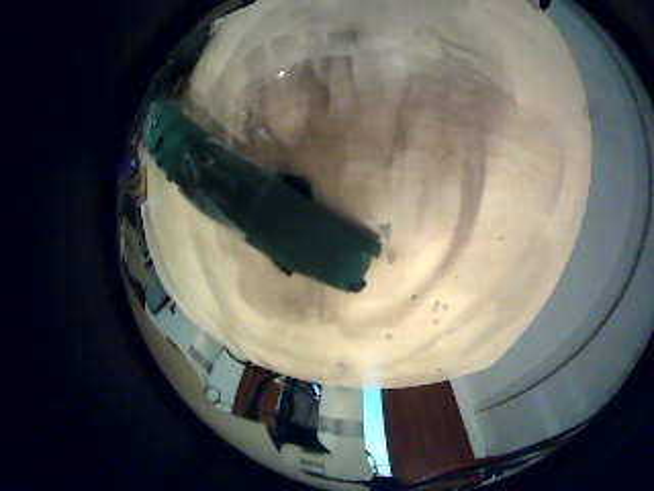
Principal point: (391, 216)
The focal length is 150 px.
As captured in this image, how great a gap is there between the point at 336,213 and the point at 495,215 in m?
0.10

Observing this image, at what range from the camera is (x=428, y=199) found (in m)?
0.09

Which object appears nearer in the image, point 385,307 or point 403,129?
point 403,129

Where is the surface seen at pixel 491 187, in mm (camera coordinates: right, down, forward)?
(64, -19, 88)

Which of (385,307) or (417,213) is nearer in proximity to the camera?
(417,213)

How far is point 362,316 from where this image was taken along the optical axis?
11.2cm

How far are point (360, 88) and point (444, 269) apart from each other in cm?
12.4

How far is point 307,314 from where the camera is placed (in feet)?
0.36

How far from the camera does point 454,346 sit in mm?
147

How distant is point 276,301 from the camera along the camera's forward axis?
0.10 m

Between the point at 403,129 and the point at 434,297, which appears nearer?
the point at 403,129

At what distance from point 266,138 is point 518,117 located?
0.533ft

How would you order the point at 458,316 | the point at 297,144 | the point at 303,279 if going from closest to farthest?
the point at 297,144, the point at 303,279, the point at 458,316

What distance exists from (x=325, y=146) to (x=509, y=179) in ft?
0.38

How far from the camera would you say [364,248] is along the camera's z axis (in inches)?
3.01

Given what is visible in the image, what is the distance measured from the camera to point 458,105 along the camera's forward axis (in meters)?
0.07

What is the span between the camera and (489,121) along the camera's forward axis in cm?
7.5

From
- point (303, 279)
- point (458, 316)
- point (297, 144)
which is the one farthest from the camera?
point (458, 316)

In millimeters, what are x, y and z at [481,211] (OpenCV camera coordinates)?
(58, -3, 92)

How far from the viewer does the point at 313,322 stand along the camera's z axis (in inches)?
4.42

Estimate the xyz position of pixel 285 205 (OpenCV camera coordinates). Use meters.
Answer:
(-0.048, -0.005, 0.060)

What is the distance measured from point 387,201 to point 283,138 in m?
0.07
